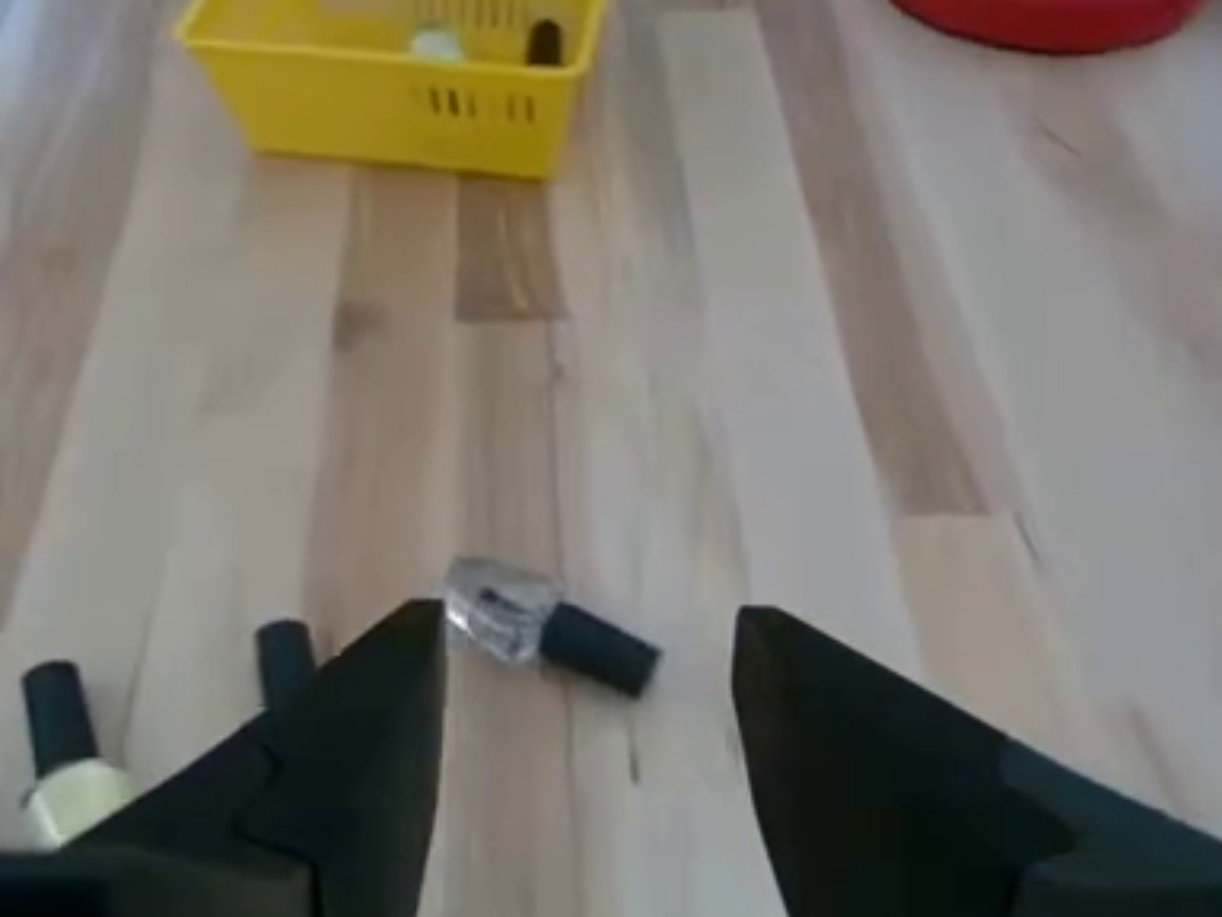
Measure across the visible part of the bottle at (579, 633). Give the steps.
Real span ≈ 6.2 cm
Edges: (447, 596), (658, 656)
Span in the image = √((658 − 447)² + (656 − 596)²) = 219 px
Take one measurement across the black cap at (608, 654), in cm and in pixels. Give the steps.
Real span ≈ 3.1 cm
Edges: (546, 627), (652, 673)
Span in the image = √((652 − 546)² + (673 − 627)²) = 116 px
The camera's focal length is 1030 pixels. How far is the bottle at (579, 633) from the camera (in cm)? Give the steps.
Depth = focal length × real span / span in the image = 1030 × 6.2 / 219 = 29.2 cm
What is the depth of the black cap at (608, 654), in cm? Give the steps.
Depth = focal length × real span / span in the image = 1030 × 3.1 / 116 = 27.5 cm
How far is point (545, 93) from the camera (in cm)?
36.3
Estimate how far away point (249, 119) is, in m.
0.403
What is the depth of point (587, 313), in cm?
36.2
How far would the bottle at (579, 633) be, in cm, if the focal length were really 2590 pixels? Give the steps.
Depth = focal length × real span / span in the image = 2590 × 6.2 / 219 = 73.3 cm
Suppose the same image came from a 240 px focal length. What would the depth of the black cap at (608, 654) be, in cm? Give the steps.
Depth = focal length × real span / span in the image = 240 × 3.1 / 116 = 6.4 cm
